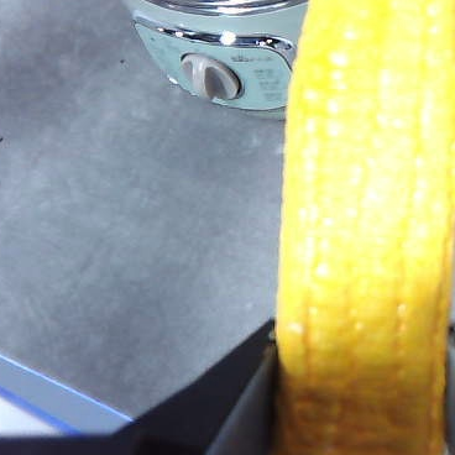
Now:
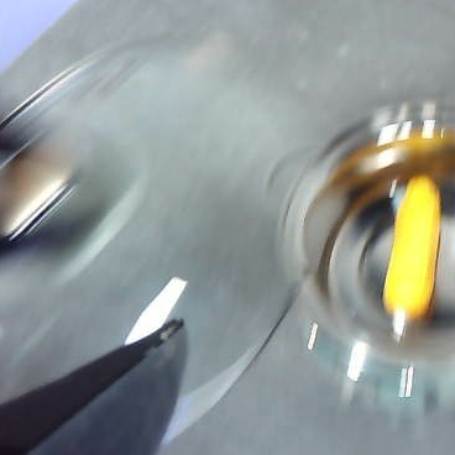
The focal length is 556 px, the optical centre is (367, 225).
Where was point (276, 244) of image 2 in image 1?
[118, 2]
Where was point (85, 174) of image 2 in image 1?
out of view
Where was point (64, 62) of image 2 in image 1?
out of view
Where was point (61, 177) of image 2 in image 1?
out of view
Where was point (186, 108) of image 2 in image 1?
out of view
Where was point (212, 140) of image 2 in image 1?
out of view
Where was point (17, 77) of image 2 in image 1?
out of view
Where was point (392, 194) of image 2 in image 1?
out of view
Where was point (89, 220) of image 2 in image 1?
out of view
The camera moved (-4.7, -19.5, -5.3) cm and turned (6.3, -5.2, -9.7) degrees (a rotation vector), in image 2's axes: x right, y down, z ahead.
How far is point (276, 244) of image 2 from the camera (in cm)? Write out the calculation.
In image 1: (118, 2)
Lens distortion: small
With the camera's turn undone = (118, 2) rotated by (-6.3, 5.2, 9.7) degrees = (217, 44)
Parallax in y = 44 - 244 = -200 px
Pixels from centre = 44 - 225 = -181 px
Depth = (focal length * move down - pixels from centre * move ahead) / parallax = (556 * (-19.5) - (-181) * (-5.3)) / (-200) = (-10842 - 959.3) / (-200) = -11801.3 / (-200) = 59.0 cm
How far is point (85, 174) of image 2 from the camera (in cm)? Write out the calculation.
In image 1: out of view, so can't triangulate
Estimated depth ≈ 67.5 cm
